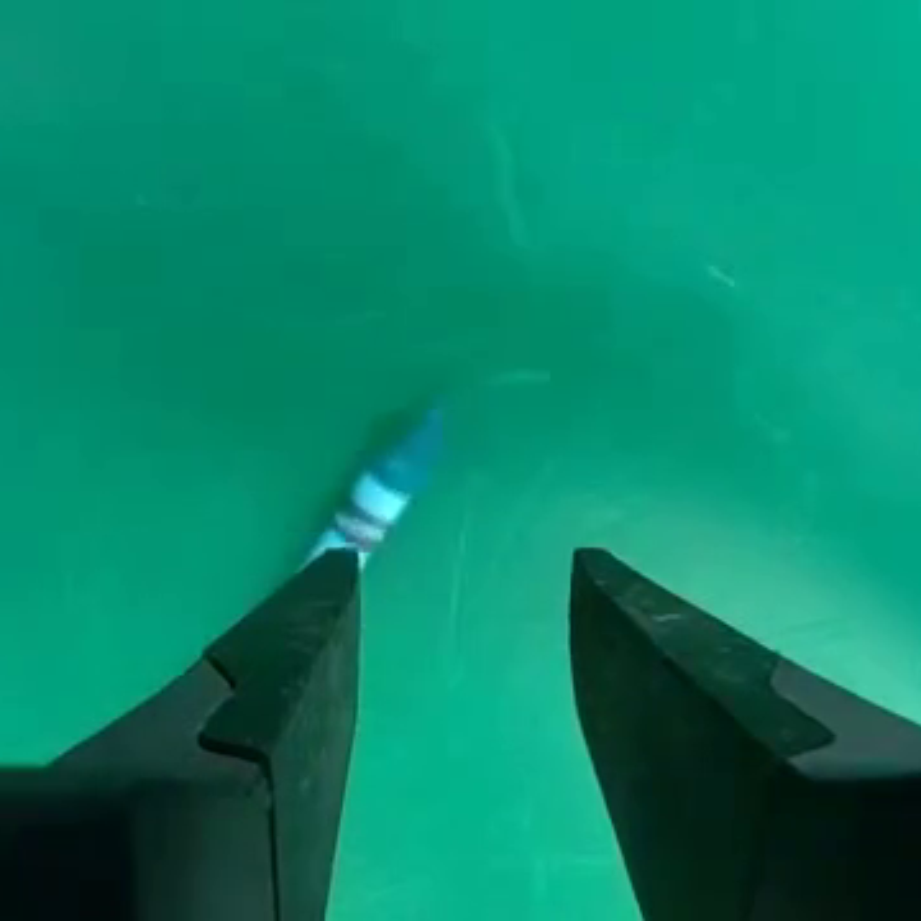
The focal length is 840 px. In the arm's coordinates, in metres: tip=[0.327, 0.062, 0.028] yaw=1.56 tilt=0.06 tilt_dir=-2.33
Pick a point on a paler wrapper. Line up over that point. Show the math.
Paler wrapper: at (387, 487)
Spot straight below the gripper: (476, 508)
Error right in the picture ≈ -0.014 m
Error up in the picture ≈ 0.004 m
Picture right, in the arm's axes = (cos(yaw), sin(yaw)) = (cos(1.56), sin(1.56)) = (0.011, 1.000)
Picture up, in the arm's axes = (-sin(yaw), cos(yaw)) = (-1.000, 0.011)
Move = error right × picture right + error up × picture up = -0.014 × (0.011, 1.000) + 0.004 × (-1.000, 0.011) = (-0.004, -0.014) m
Goal = tip + move = (0.327, 0.062) + (-0.004, -0.014) = (0.323, 0.048) m
Length of the move = √((-0.004)² + (-0.014)²) = 0.015 m
Lined up before moving (within 0.02 m)? 0.015 < 0.02, so yes
